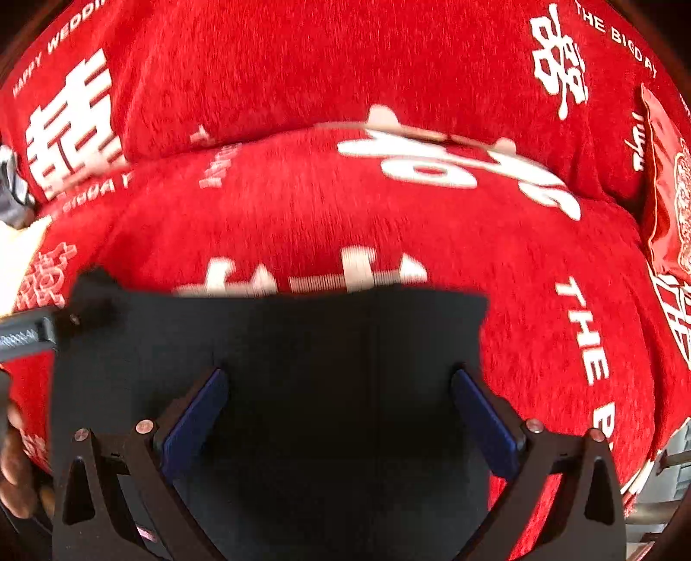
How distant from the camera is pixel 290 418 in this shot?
0.400 feet

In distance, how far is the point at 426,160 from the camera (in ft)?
0.966

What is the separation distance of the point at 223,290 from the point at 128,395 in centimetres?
10.5

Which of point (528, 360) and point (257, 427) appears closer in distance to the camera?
point (257, 427)

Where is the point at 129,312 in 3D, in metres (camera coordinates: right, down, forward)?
(-0.150, 0.013, 0.147)

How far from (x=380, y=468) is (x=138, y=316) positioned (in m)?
0.178

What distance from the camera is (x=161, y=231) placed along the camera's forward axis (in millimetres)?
229

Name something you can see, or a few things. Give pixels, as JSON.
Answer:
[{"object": "red patterned packet", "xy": [674, 203]}]

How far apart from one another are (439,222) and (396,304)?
121mm

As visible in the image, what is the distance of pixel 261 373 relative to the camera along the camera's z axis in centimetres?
13.3

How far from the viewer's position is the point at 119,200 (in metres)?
0.305

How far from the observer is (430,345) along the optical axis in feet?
0.447

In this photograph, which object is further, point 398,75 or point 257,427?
point 398,75

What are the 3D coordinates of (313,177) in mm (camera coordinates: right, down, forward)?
(-28, -125, 264)

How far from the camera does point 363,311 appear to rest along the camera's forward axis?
0.147 metres

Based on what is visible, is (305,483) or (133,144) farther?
(133,144)

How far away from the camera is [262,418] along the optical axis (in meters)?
0.121

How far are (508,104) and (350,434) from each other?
412mm
